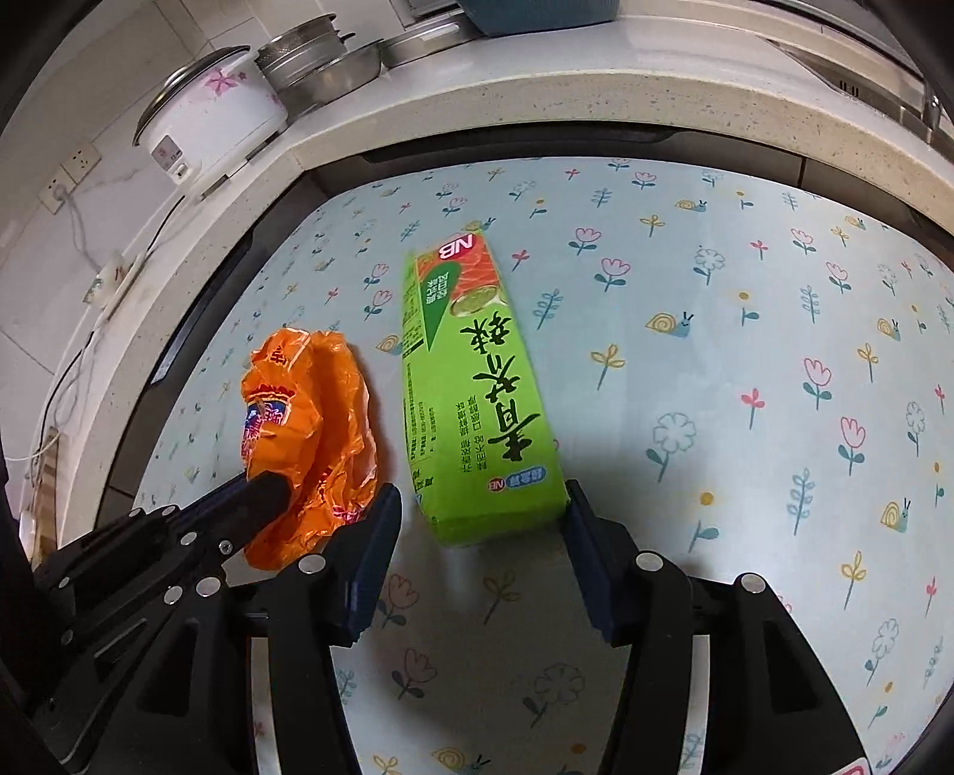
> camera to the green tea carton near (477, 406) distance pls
13.0 centimetres.
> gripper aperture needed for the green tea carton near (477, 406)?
5.2 centimetres.
